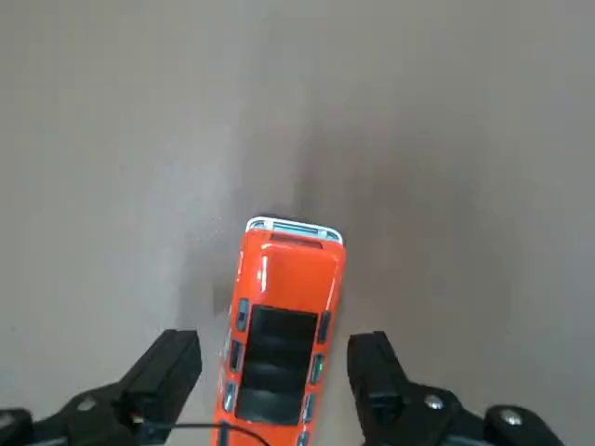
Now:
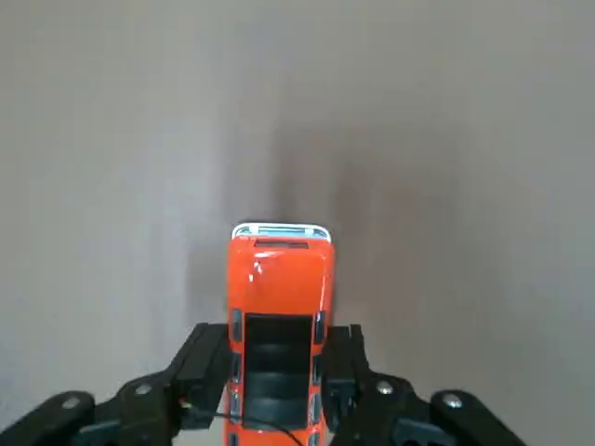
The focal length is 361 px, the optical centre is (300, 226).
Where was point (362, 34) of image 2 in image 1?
[357, 121]
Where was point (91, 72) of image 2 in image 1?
[94, 140]
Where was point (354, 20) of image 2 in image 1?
[350, 107]
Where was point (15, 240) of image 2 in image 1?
[9, 293]
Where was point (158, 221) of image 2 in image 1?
[146, 286]
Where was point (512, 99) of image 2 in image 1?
[501, 192]
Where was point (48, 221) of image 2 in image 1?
[42, 278]
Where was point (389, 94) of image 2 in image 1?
[379, 180]
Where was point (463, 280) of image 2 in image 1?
[439, 364]
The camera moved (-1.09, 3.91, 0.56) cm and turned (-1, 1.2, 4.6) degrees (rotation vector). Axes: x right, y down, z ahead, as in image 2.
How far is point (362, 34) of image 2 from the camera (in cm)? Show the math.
Match in image 1: (357, 121)
Lens distortion: small
Without the rotation = (357, 121) rotated by (1, -1.2, -4.6) degrees = (341, 110)
Shift in y = 110 - 34 = 76 px
Pixels from centre = 110 - 226 = -116 px
Depth = (focal length · move down - pixels from centre · move ahead) / shift = (361 · 3.91 - (-116) · 0.56) / 76 = (1411.51 - (-64.96)) / 76 = 1476.47 / 76 = 19.4 cm
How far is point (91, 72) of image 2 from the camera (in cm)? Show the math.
Match in image 1: (94, 140)
Lens distortion: small
Without the rotation = (94, 140) rotated by (1, -1.2, -4.6) degrees = (76, 150)
Shift in y = 150 - 72 = 78 px
Pixels from centre = 150 - 226 = -76 px
Depth = (focal length · move down - pixels from centre · move ahead) / shift = (361 · 3.91 - (-76) · 0.56) / 78 = (1411.51 - (-42.56)) / 78 = 1454.07 / 78 = 18.6 cm
